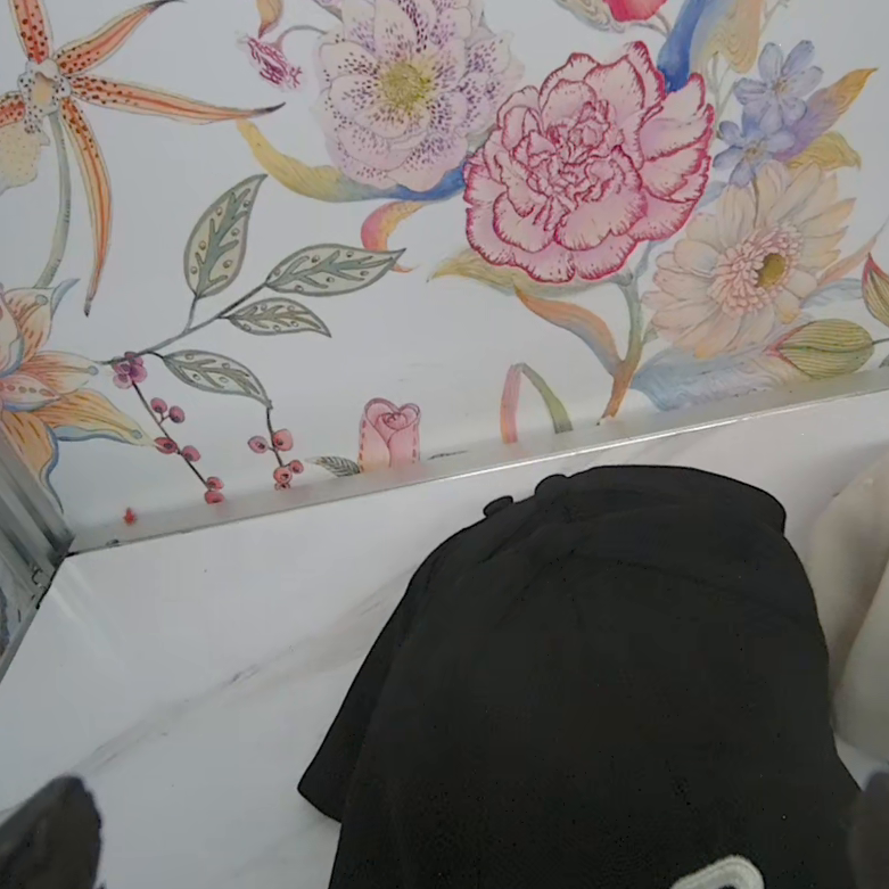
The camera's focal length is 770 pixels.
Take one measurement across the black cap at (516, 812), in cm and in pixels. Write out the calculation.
Real size ≈ 17.0 cm
Endpoints: (340, 840), (839, 761)
Size in the image = √((839 − 340)² + (840 − 761)²) = 505 px
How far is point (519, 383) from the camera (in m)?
0.539
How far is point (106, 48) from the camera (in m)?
0.420
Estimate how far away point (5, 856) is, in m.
0.080
